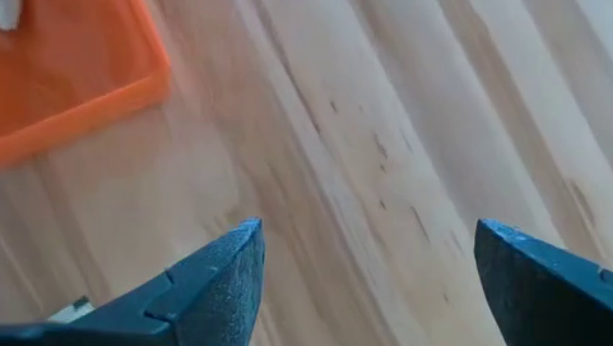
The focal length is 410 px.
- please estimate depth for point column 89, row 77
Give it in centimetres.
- 21.0 centimetres
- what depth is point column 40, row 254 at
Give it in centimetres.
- 20.6 centimetres
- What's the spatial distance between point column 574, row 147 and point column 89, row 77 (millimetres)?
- 255 millimetres
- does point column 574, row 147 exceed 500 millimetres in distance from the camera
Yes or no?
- no
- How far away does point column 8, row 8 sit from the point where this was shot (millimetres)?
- 197 millimetres
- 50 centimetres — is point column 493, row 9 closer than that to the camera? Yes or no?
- yes
